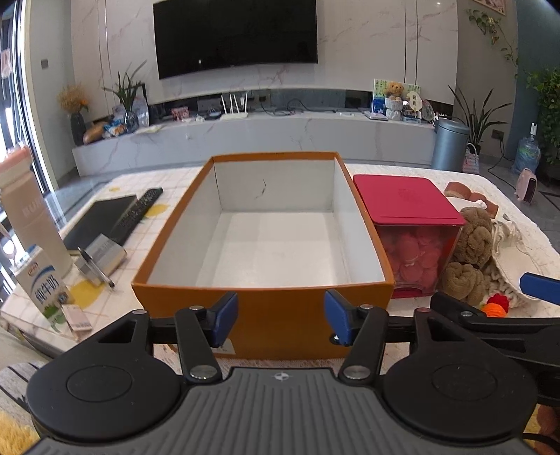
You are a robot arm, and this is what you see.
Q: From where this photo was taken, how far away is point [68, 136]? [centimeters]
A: 173.8 cm
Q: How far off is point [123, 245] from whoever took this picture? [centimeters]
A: 42.0 cm
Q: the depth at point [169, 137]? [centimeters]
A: 174.5 cm
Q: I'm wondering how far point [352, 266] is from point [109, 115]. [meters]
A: 2.457 m
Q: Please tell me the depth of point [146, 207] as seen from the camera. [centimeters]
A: 51.1 cm
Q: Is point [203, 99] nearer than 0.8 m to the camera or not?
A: no
